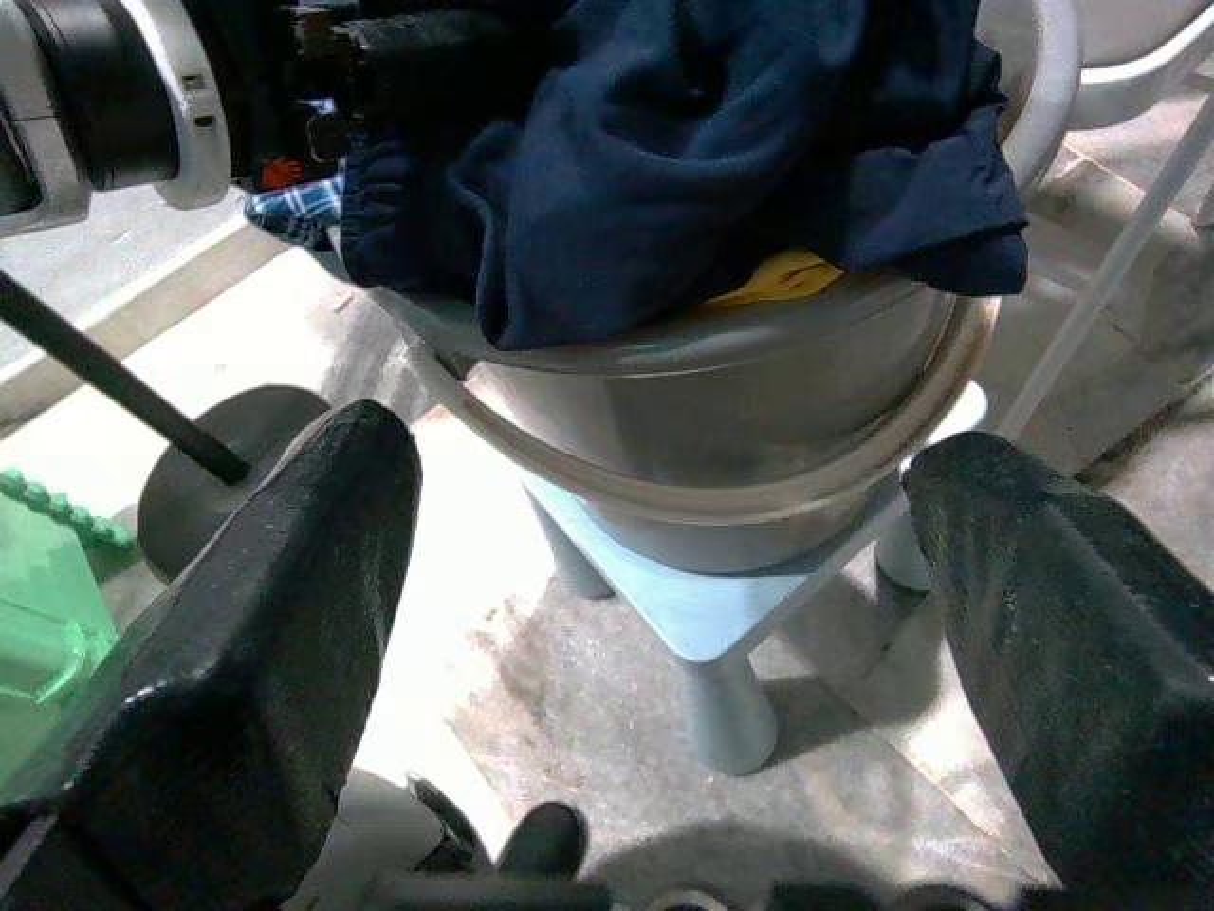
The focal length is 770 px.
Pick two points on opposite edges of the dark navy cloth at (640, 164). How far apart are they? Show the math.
Actual size ≈ 19.0 cm
Opposite edges: (345, 198), (997, 123)
Size in the image = √((997 − 345)² + (198 − 123)²) = 656 px
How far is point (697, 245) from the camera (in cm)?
20.7
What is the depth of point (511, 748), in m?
0.772
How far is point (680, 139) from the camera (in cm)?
19.9
